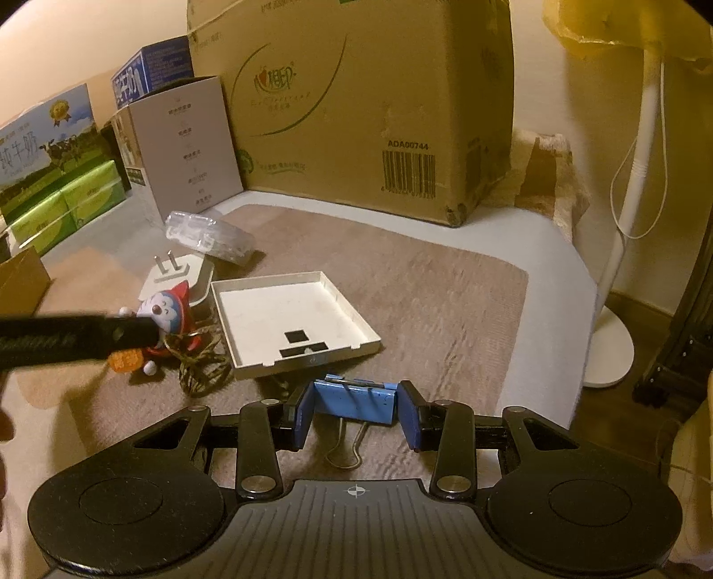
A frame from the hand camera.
**Question:** Estimate the distance from the camera to the shallow white tray at (289,317). Answer in centimetres. Use a full sentence.
**Answer:** The camera sees the shallow white tray at (289,317) at a depth of 20.9 cm.

**Question:** Order the blue binder clip at (354,401) and the spot at (377,192) by distance to the camera: which is closest? Use a full sentence.
**Answer:** Checking the blue binder clip at (354,401) against the spot at (377,192), the one with less depth is the blue binder clip at (354,401).

**Question:** Which is nearest the camera out of the wood-grain table at (446,290) and the spot at (254,90)? Use a full sentence.
**Answer:** Looking at the wood-grain table at (446,290) and the spot at (254,90), what sits nearer the lens is the wood-grain table at (446,290).

**Question:** So how far away from us is the spot at (360,169) in this picture in centimetres? Use a full sentence.
**Answer:** The depth of the spot at (360,169) is 31.7 cm.

**Question:** In terms of distance from the camera, does the spot at (84,406) exceed the spot at (246,433)?
**Answer:** yes

**Question:** Distance from camera to the spot at (370,26): does it exceed 15 cm?
**Answer:** yes

**Question:** How much distance separates the camera from the spot at (297,232) in centimetres? Use a full sentence.
**Answer:** The camera depth at the spot at (297,232) is 32.3 cm.

